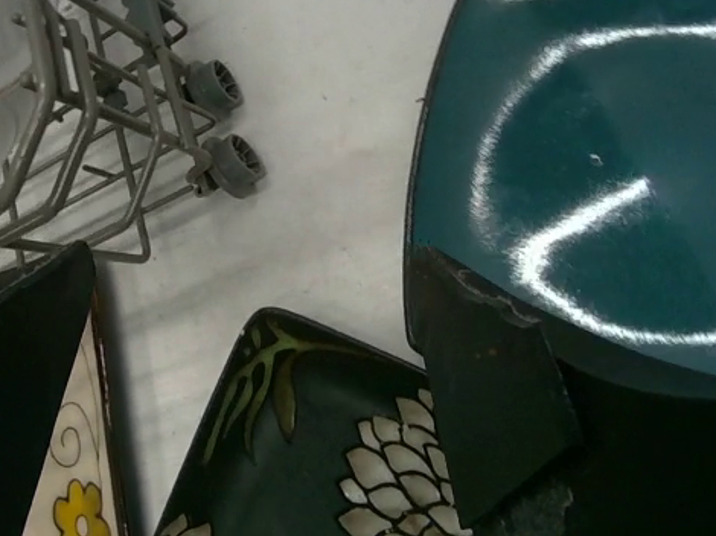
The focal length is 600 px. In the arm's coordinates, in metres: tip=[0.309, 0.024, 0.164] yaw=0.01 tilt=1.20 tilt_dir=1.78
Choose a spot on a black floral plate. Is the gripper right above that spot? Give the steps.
Black floral plate: at (314, 453)
Spot straight below the gripper: (407, 305)
Error right in the picture ~ -0.045 m
Error up in the picture ~ -0.067 m
Picture right, in the arm's axes = (cos(yaw), sin(yaw)) = (cos(0.01), sin(0.01)) = (1.000, 0.010)
Picture up, in the arm's axes = (-sin(yaw), cos(yaw)) = (-0.010, 1.000)
Move = error right * picture right + error up * picture up = -0.045 * (1.000, 0.010) + (-0.067) * (-0.010, 1.000) = (-0.044, -0.067) m
New position = tip + move = (0.309, 0.024) + (-0.044, -0.067) = (0.265, -0.043) m
Distance to move = sqrt((-0.044)**2 + (-0.067)**2) = 0.080 m
Lined up (within 0.02 m)? 0.080 >= 0.02, so no
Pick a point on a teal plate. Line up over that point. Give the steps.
Teal plate: at (588, 159)
Spot straight below the gripper: (407, 305)
Error right in the picture ~ 0.082 m
Error up in the picture ~ 0.055 m
Picture right, in the arm's axes = (cos(yaw), sin(yaw)) = (cos(0.01), sin(0.01)) = (1.000, 0.010)
Picture up, in the arm's axes = (-sin(yaw), cos(yaw)) = (-0.010, 1.000)
Move = error right * picture right + error up * picture up = 0.082 * (1.000, 0.010) + 0.055 * (-0.010, 1.000) = (0.081, 0.056) m
New position = tip + move = (0.309, 0.024) + (0.081, 0.056) = (0.390, 0.080) m
Distance to move = sqrt(0.081**2 + 0.056**2) = 0.098 m
Lined up before the move (within 0.02 m)? 0.098 >= 0.02, so no
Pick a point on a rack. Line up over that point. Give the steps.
Rack: at (101, 11)
Spot straight below the gripper: (407, 305)
Error right in the picture ~ -0.093 m
Error up in the picture ~ 0.115 m
Picture right, in the arm's axes = (cos(yaw), sin(yaw)) = (cos(0.01), sin(0.01)) = (1.000, 0.010)
Picture up, in the arm's axes = (-sin(yaw), cos(yaw)) = (-0.010, 1.000)
Move = error right * picture right + error up * picture up = -0.093 * (1.000, 0.010) + 0.115 * (-0.010, 1.000) = (-0.094, 0.114) m
New position = tip + move = (0.309, 0.024) + (-0.094, 0.114) = (0.215, 0.138) m
Distance to move = sqrt((-0.094)**2 + 0.114**2) = 0.148 m
Lined up before the move (within 0.02 m)? 0.148 >= 0.02, so no
